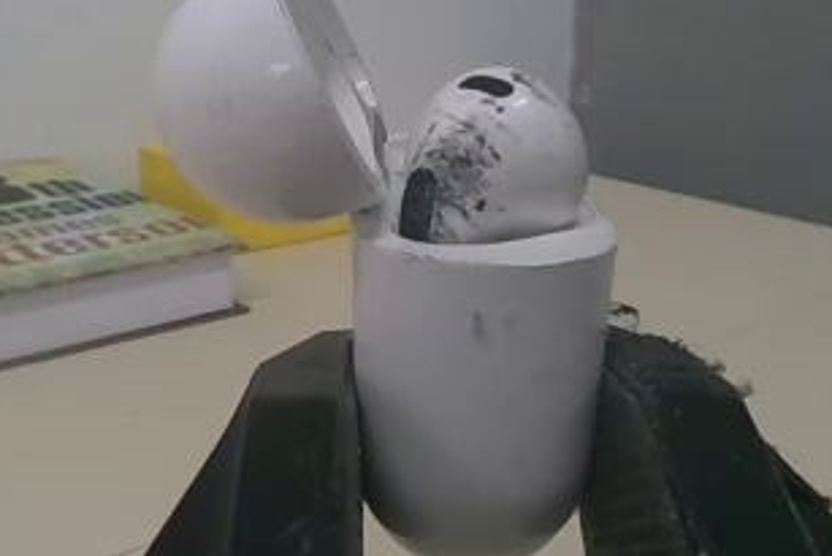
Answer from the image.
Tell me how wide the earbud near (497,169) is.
1.3 centimeters

